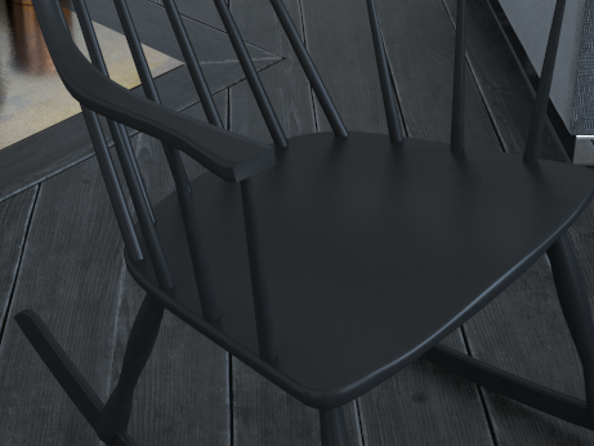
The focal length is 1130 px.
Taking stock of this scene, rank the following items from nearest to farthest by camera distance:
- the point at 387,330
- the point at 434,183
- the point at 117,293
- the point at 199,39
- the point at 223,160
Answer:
the point at 223,160
the point at 387,330
the point at 434,183
the point at 117,293
the point at 199,39

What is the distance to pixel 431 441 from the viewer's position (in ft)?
5.20

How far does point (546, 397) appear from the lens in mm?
1596

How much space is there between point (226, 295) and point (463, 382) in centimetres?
55

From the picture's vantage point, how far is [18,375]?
167 cm

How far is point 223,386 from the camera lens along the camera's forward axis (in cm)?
166

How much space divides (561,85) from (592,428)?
28.3 inches

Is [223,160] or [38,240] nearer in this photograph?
[223,160]

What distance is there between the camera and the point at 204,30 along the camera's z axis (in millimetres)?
2581

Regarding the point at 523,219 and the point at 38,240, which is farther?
the point at 38,240

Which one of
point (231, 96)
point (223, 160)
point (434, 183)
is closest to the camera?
point (223, 160)

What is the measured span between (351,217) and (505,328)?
50 cm

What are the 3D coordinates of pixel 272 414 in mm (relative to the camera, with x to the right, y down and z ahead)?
(-35, 254, 1619)

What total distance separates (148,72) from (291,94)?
0.93 meters

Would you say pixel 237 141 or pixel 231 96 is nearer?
pixel 237 141

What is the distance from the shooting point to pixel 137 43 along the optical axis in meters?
1.42

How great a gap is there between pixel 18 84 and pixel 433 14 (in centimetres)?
98

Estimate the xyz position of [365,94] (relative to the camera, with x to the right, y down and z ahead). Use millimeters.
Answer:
(142, -263, 2344)

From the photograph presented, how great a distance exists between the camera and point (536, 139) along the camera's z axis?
1412mm

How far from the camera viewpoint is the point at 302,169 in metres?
1.49

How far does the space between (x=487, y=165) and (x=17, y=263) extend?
83 cm

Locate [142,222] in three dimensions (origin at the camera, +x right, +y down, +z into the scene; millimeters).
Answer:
(-167, -1, 1240)

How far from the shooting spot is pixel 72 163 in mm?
2120
